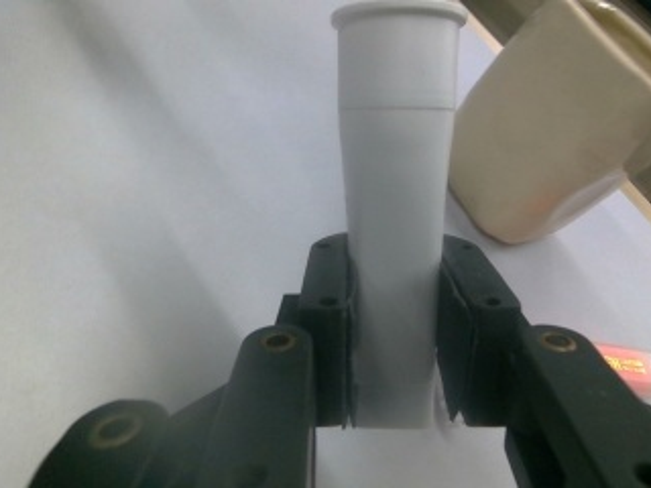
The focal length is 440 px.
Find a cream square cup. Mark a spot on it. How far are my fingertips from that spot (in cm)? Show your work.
Where the fingertips would meet: pixel (388, 269), depth ≈ 11.2 cm
Cream square cup: pixel (564, 123), depth ≈ 19.5 cm
Ahead = object depth − fingertip depth = 19.5 − 11.2 = 8.3 cm
Right of the fingertips ≈ 8.5 cm
Down from the fingertips ≈ -6.0 cm
Total distance = √(ahead² + right² + down²) = √(8.3² + 8.5² + (-6.0)²) = 13.3 cm
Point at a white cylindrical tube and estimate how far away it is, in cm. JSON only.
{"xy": [397, 173], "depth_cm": 8.3}
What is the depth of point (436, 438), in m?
0.16
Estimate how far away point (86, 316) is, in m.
0.14
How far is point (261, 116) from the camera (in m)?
0.23
